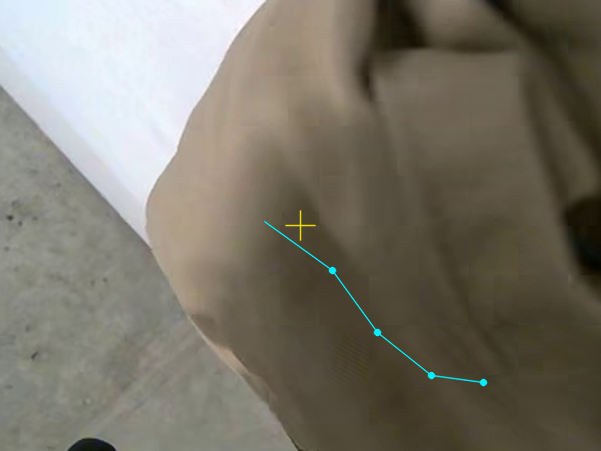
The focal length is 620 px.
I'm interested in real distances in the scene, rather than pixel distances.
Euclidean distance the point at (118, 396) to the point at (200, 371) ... 8.6 cm
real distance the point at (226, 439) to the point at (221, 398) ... 4.8 cm
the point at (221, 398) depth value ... 70.0 cm
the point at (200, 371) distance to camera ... 69.0 cm
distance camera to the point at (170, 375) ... 67.7 cm
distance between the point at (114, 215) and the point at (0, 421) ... 22.5 cm
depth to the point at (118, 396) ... 65.4 cm
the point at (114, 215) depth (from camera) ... 65.7 cm
